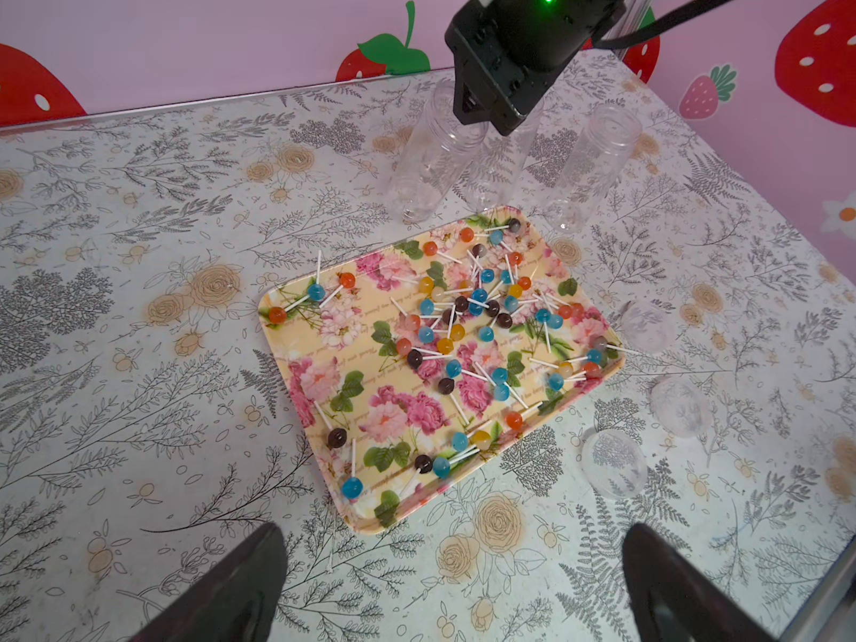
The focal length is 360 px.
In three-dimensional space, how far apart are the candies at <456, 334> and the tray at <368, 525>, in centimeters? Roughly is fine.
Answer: 16 centimeters.
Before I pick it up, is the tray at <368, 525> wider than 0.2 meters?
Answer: Yes.
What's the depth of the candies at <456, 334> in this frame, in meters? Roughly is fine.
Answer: 0.33 meters.
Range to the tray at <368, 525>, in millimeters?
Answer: 256 millimeters.
